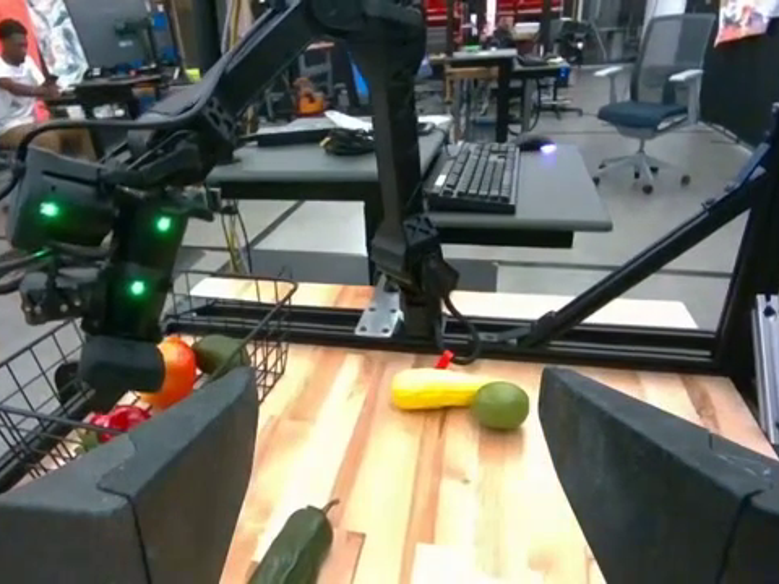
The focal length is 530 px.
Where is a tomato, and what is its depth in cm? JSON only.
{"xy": [177, 354], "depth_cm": 57.9}
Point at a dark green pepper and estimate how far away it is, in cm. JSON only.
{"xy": [292, 560], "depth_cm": 39.3}
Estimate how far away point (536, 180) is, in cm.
111.2
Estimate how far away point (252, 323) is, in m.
0.755
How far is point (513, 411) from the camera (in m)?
0.530
